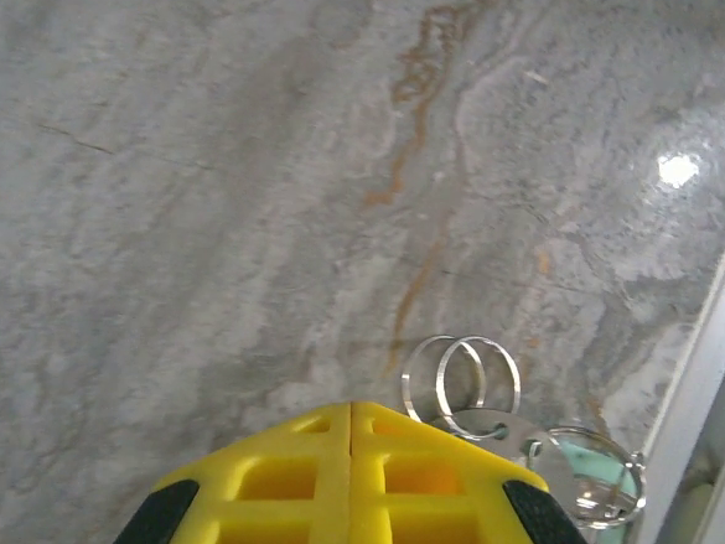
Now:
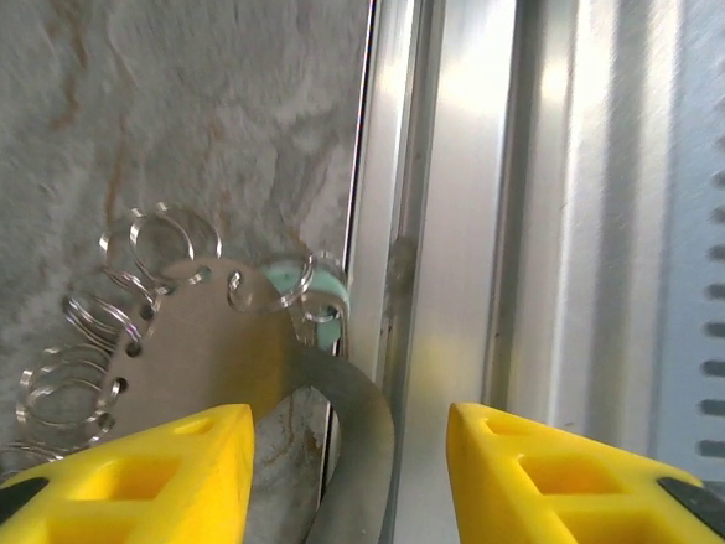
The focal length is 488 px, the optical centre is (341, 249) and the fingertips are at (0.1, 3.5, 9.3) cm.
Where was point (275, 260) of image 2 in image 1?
[569, 432]
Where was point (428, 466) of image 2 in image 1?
out of view
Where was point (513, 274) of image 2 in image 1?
out of view
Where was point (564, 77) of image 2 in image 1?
out of view
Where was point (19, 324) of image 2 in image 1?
[266, 408]
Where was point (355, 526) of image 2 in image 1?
out of view
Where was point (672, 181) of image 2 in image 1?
out of view
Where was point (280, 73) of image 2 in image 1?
[634, 221]
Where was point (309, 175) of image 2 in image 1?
[632, 346]
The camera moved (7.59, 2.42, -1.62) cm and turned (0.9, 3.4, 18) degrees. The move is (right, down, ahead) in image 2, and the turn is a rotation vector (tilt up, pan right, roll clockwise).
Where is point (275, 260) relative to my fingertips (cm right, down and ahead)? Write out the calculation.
In image 1: (569, 432)
Lens distortion: small
With the camera's turn undone = (569, 432) rotated by (-0.9, -3.4, -18) degrees = (581, 362)
Disparity in x = 581 - 275 = 306 px
Pixels from centre = 581 - 341 = 240 px
Depth = (focal length * move right - pixels from centre * move ahead) / disparity = (488 * 7.59 - 240 * (-1.62)) / 306 = (3703.92 - (-388.8)) / 306 = 4092.72 / 306 = 13.4 cm
Right of the camera = (x - centre x) * depth / focal length = (275 - 341) * 13.4 / 488 = -1.8 cm
Down from the camera = (y - centre y) * depth / focal length = (260 - 249) * 13.4 / 488 = 0.3 cm
Offset = (right, down, depth) - fingertips = (-1.8, 0.3, 13.4) - (0.1, 3.5, 9.3) = (-1.9, -3.2, 4.1) cm
Is that point where the fingertips would close? no
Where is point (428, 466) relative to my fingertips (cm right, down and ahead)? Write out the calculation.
In image 1: out of view, so can't triangulate
Depth by eye ~ 13.2 cm
Right of the camera = (x - centre x) * depth / focal length = (428 - 341) * 13.2 / 488 = 2.4 cm
Down from the camera = (y - centre y) * depth / focal length = (466 - 249) * 13.2 / 488 = 5.9 cm
Offset = (right, down, depth) - fingertips = (2.4, 5.9, 13.2) - (0.1, 3.5, 9.3) = (2.3, 2.4, 3.9) cm
Is that point where the fingertips would close? no
